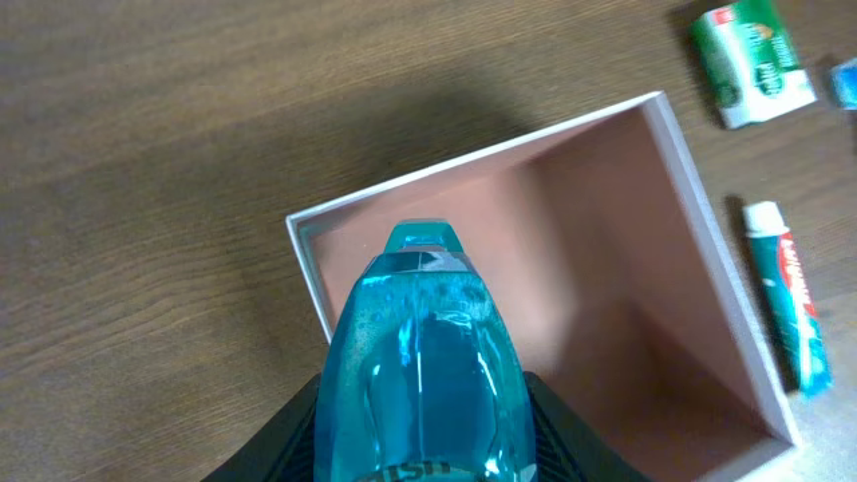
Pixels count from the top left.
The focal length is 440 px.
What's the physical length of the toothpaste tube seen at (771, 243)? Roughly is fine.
approximately 14 centimetres

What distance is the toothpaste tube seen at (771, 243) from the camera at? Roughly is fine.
approximately 31 centimetres

